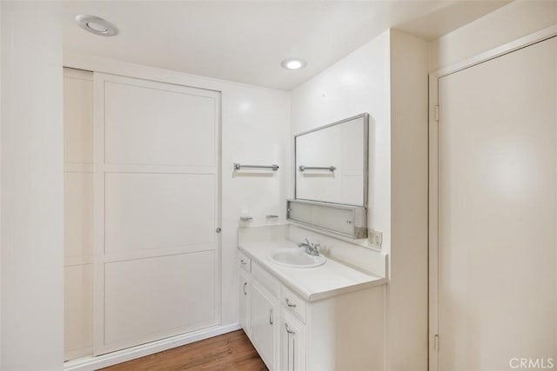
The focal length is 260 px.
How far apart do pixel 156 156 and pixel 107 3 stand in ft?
3.58

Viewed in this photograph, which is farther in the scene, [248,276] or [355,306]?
[248,276]

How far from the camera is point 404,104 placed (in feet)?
5.34

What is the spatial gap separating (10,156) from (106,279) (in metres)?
2.21

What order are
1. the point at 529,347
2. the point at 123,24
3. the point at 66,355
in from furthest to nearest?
the point at 66,355, the point at 123,24, the point at 529,347

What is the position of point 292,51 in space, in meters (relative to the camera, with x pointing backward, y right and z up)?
(-1.85, 0.10, 0.95)

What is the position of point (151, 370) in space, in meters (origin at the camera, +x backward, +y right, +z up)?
(-1.94, -0.94, -1.37)

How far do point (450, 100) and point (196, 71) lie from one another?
189 cm

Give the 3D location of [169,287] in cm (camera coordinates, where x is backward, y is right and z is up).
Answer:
(-222, -92, -86)

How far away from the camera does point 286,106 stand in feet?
8.82

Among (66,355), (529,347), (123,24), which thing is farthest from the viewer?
(66,355)

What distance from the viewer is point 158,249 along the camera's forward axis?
2189 millimetres

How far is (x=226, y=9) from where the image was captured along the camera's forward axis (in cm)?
139

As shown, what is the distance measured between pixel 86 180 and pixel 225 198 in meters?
1.07

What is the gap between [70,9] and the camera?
1.39 meters

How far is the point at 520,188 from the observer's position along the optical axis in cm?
132

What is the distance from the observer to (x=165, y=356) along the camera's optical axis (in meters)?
2.09

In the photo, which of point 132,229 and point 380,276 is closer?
point 380,276

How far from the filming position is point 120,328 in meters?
2.05

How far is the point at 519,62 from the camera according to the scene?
1314 mm

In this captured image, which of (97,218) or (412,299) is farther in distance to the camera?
(97,218)

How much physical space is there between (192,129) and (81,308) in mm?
1622

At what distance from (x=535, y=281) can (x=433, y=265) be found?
487mm
